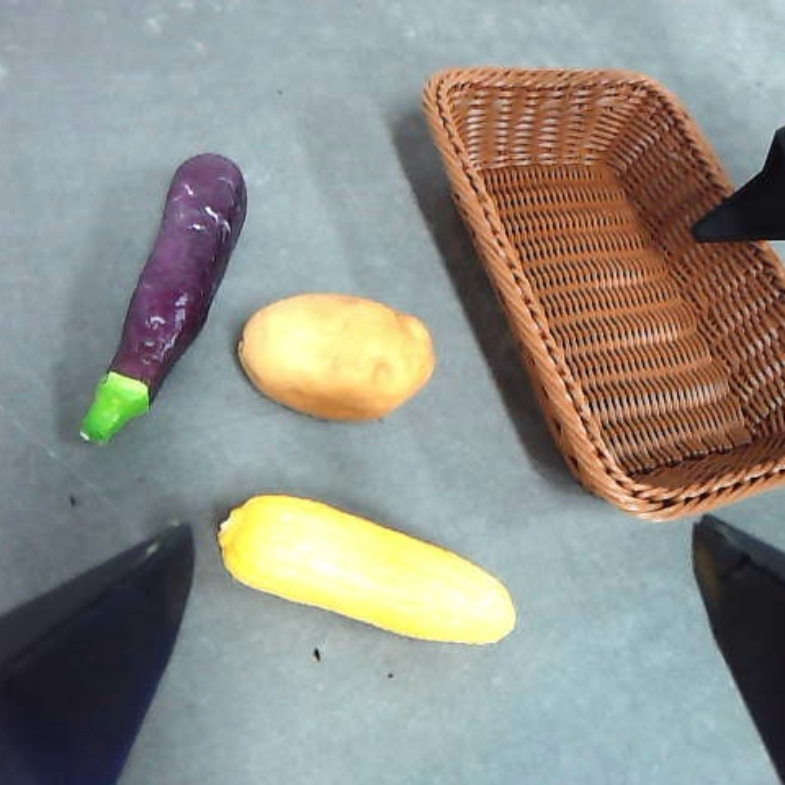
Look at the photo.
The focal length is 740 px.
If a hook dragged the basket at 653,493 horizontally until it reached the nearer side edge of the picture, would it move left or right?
Right.

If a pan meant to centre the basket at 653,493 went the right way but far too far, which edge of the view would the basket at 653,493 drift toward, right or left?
Left.

